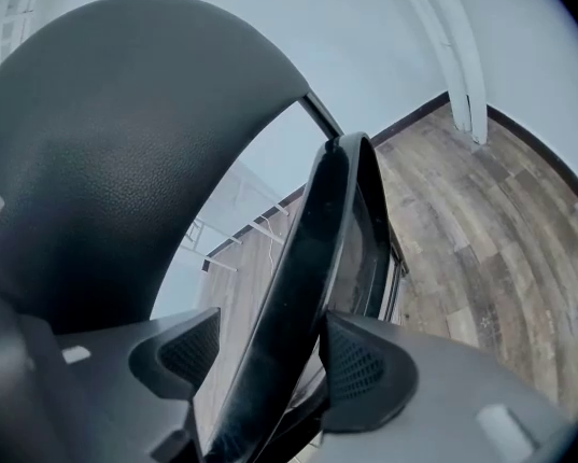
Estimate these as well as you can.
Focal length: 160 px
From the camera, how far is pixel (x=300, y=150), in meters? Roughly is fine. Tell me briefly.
The distance between the lens and pixel (x=300, y=150) is 1.15m.
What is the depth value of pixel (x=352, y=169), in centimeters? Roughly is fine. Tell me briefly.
Pixel (x=352, y=169) appears at a camera distance of 11cm.
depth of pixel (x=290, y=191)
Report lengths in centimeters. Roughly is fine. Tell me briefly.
Pixel (x=290, y=191) sits 144cm from the camera.
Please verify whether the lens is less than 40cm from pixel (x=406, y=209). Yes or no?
No.
